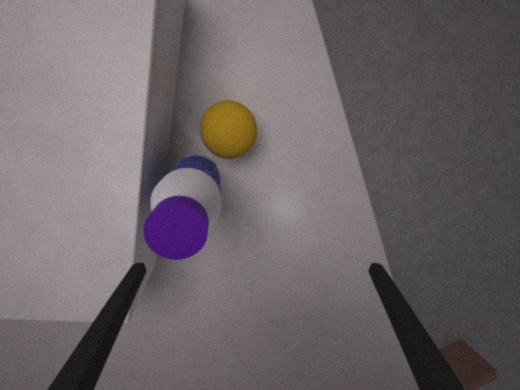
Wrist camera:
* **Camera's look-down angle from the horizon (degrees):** 71 deg
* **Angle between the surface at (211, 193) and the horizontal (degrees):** 71 deg
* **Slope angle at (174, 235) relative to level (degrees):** 0 deg
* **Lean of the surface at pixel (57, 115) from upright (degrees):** 90 deg
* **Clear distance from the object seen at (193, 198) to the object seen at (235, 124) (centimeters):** 0.8 centimeters
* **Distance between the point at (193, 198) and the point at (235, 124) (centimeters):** 8.2 centimeters
